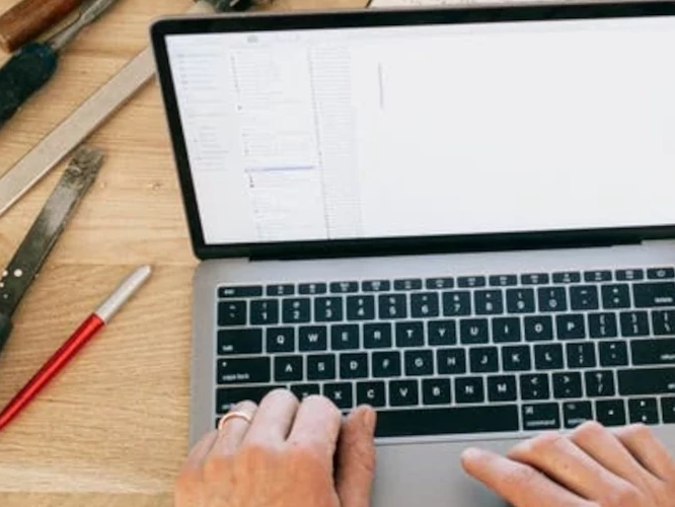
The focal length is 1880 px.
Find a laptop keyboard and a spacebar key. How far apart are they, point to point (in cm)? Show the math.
Laptop keyboard: pixel (463, 349), depth: about 112.5 cm
Spacebar key: pixel (446, 420), depth: about 110.5 cm
Difference in the image plane: about 4.2 cm
Depth difference = 112.5 - 110.5 = 2.0 cm
Total distance = sqrt(difference in the image plane^2 + depth difference^2) = sqrt(4.2^2 + 2.0^2) = 4.7 cm
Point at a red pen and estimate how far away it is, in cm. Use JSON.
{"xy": [69, 349], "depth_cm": 112.5}
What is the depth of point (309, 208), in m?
1.113
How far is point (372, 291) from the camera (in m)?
1.139
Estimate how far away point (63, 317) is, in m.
1.147
